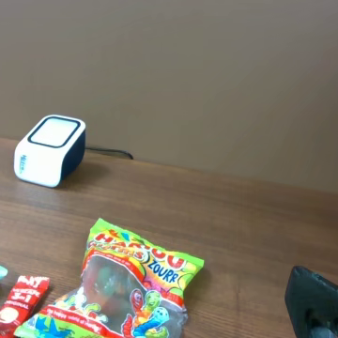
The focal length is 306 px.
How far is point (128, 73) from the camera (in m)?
0.581
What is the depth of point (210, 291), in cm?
34.0
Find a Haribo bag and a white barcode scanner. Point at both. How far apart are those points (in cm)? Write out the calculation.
Haribo bag: pixel (128, 281), depth ≈ 29.5 cm
White barcode scanner: pixel (50, 149), depth ≈ 49.6 cm
Gap in the image plane ≈ 19.4 cm
Depth gap = 49.6 - 29.5 = 20.1 cm
Straight-line distance = sqrt(gap in the image plane^2 + depth gap^2) = sqrt(19.4^2 + 20.1^2) = 27.9 cm
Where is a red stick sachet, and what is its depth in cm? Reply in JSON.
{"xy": [16, 305], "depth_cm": 28.2}
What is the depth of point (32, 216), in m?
0.432
